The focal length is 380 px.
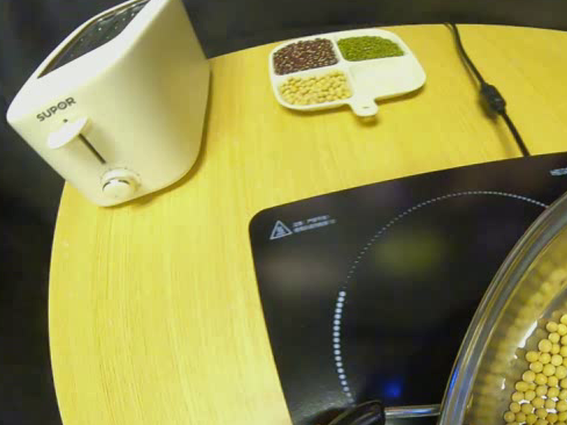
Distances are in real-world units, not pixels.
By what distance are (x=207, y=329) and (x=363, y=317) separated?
4.85 inches

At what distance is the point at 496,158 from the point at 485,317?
0.236 metres

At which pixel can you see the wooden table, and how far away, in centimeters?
(162,319), 27.1 centimeters

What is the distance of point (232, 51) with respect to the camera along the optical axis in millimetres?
457

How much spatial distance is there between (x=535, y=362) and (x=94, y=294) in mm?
339

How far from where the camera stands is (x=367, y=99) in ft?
1.102

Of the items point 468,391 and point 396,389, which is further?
point 396,389

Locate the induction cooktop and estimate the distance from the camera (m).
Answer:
[372, 260], 0.213 m

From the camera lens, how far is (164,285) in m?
0.287

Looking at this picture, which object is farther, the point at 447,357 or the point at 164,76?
the point at 164,76

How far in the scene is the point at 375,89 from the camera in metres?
0.349

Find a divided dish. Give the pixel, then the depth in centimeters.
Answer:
[345, 69], 36.9 centimeters

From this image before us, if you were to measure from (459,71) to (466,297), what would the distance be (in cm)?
31.6

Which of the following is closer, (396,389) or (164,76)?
(396,389)

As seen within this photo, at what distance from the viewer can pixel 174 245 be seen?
0.999 feet

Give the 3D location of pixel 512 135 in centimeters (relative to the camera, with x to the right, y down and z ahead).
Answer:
(20.9, -9.5, 30.1)

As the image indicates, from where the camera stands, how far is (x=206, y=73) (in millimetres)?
402

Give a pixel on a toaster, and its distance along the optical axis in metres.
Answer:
(114, 98), 0.227 metres

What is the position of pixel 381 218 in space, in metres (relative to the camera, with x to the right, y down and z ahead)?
(0.061, 0.004, 0.227)

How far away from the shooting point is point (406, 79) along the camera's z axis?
0.352 meters

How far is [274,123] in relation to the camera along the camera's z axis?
0.359 m
